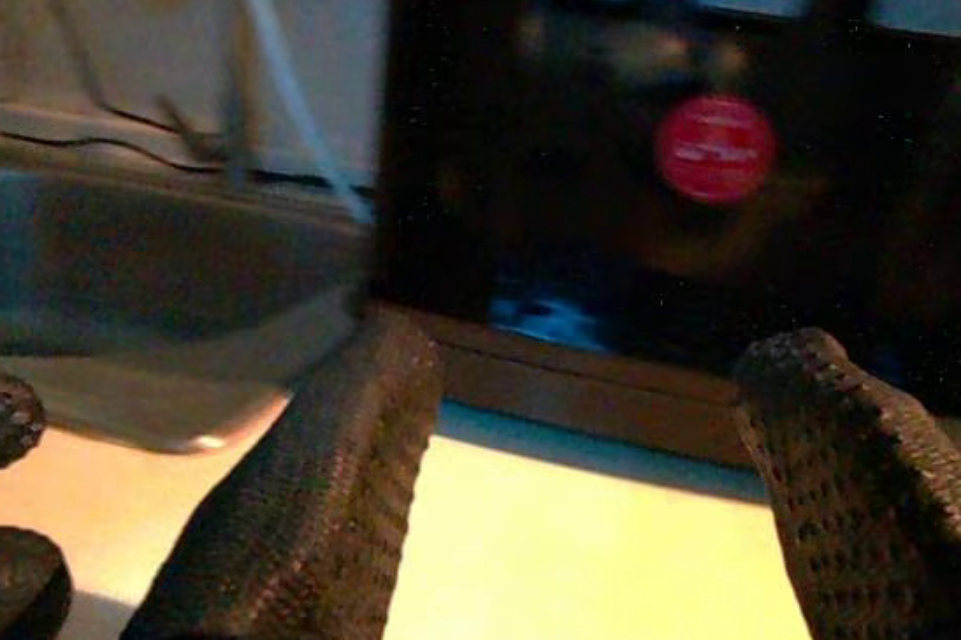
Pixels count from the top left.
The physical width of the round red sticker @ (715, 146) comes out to 0.052m.
